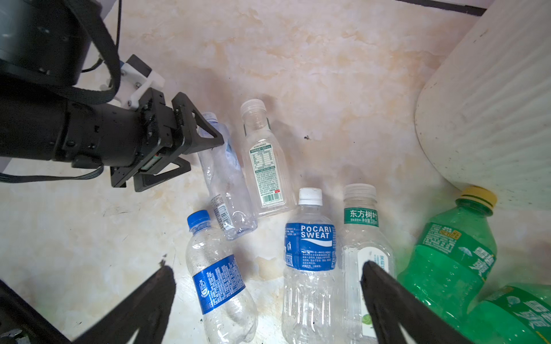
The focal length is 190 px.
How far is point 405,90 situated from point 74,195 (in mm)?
594

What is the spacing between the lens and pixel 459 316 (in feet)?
0.62

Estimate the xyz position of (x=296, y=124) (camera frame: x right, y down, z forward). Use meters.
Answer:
(0.048, -0.060, 0.321)

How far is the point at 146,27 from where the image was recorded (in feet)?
1.39

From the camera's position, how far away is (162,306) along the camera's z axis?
0.09 metres

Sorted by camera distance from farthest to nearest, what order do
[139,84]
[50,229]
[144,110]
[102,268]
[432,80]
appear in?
[50,229], [102,268], [432,80], [139,84], [144,110]

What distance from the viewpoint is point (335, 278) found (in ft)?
0.71

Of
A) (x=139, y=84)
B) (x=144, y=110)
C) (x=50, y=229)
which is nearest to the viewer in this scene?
(x=144, y=110)

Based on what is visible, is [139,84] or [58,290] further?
[58,290]

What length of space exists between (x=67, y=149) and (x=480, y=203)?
414 millimetres

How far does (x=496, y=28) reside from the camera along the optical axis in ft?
0.55

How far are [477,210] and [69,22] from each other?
0.40 m

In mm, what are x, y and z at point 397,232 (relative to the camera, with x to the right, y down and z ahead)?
(177, 89, 263)

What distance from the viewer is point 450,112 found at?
0.725 feet

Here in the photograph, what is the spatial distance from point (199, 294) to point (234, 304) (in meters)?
0.04

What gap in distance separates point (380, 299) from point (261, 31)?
0.42 m

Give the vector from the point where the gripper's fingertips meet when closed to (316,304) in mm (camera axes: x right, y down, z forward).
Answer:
(54, 91, 113)

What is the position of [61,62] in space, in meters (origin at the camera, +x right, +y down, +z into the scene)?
(-0.136, -0.062, 0.127)

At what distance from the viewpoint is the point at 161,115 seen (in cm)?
19.3

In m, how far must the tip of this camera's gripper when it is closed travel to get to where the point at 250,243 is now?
0.20

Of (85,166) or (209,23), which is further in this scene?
(209,23)

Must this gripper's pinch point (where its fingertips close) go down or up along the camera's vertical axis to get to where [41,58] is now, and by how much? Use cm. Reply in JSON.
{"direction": "up", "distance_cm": 11.1}

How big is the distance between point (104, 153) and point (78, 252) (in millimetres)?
269

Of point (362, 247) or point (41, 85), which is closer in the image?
point (41, 85)

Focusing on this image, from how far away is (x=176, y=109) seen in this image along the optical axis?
21.1cm

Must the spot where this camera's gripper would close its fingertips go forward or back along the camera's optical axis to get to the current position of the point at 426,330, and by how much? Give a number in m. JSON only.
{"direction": "back", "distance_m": 0.037}

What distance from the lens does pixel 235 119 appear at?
339 millimetres
